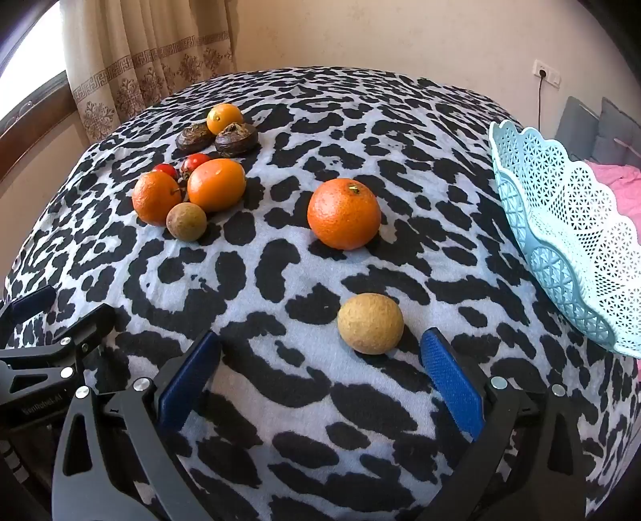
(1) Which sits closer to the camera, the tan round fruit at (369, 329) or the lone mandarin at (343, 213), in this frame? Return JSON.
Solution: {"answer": "tan round fruit"}
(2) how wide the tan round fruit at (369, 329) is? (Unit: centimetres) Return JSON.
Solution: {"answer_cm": 2.8}
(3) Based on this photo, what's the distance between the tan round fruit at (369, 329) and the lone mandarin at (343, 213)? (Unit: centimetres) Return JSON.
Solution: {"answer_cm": 5.6}
